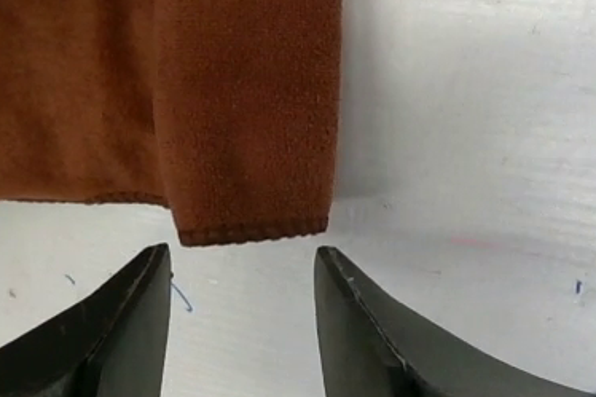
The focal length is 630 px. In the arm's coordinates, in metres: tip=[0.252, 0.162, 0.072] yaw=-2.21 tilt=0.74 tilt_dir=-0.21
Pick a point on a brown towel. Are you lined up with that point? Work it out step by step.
Brown towel: at (115, 32)
Going straight down, the gripper lands at: (274, 232)
Gap right in the image: about -0.059 m
Gap up in the image: about 0.054 m
Image right, in the arm's axes = (cos(yaw), sin(yaw)) = (cos(-2.21), sin(-2.21)) = (-0.597, -0.803)
Image up, in the arm's axes = (-sin(yaw), cos(yaw)) = (0.803, -0.597)
Move = gap right * image right + gap up * image up = -0.059 * (-0.597, -0.803) + 0.054 * (0.803, -0.597) = (0.079, 0.015) m
Goal = tip + move = (0.252, 0.162) + (0.079, 0.015) = (0.331, 0.177) m
Distance to move = sqrt(0.079^2 + 0.015^2) = 0.080 m
Lined up (within 0.02 m)? 0.080 >= 0.02, so no
